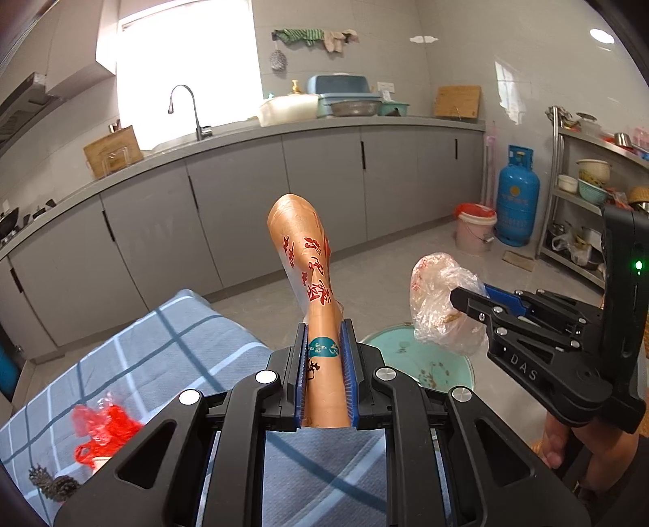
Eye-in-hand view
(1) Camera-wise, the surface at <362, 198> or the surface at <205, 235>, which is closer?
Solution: The surface at <205, 235>, I think.
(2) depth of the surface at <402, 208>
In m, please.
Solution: 1.43 m, roughly.
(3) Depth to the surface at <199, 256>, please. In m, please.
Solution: Its depth is about 1.05 m.
